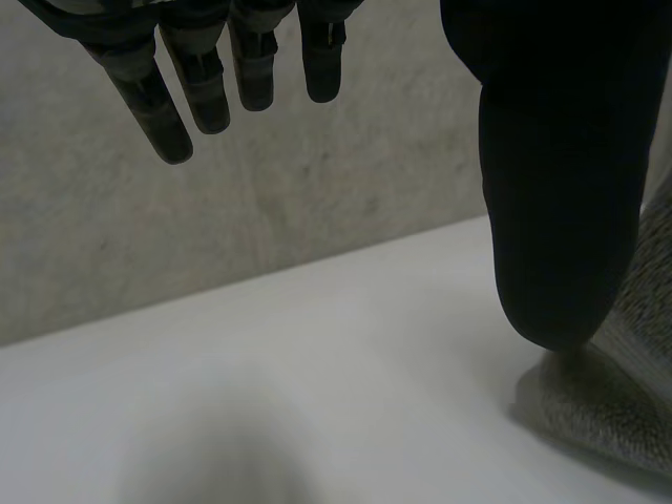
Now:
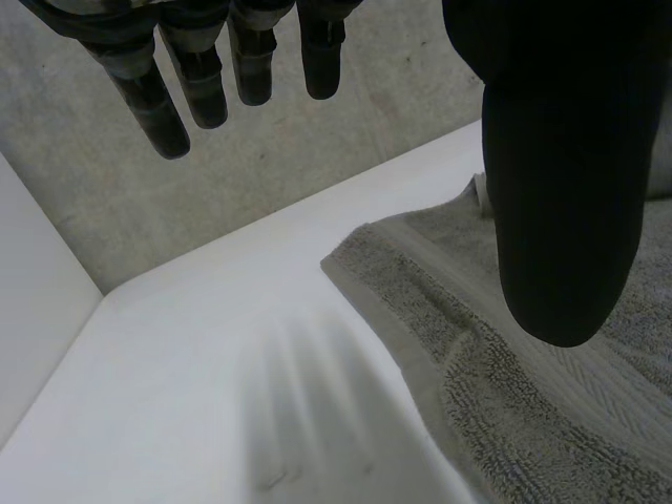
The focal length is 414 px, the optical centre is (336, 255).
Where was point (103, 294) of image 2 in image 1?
out of view
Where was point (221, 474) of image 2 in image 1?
out of view
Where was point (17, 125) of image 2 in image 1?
out of view
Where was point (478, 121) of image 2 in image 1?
[373, 247]
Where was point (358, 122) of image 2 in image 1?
[238, 226]
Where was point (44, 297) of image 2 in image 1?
out of view
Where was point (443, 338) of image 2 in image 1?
out of view
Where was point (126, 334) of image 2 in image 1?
out of view
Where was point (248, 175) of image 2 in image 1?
[78, 267]
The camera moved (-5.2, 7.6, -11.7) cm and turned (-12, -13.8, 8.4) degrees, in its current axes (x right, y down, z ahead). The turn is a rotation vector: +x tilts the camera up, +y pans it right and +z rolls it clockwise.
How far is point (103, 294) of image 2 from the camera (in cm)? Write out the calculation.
Match in image 1: out of view, so can't triangulate
Depth by eye ≈ 72.1 cm
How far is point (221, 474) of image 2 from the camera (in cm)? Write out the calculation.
Match in image 1: out of view, so can't triangulate
Depth by eye ≈ 24.3 cm
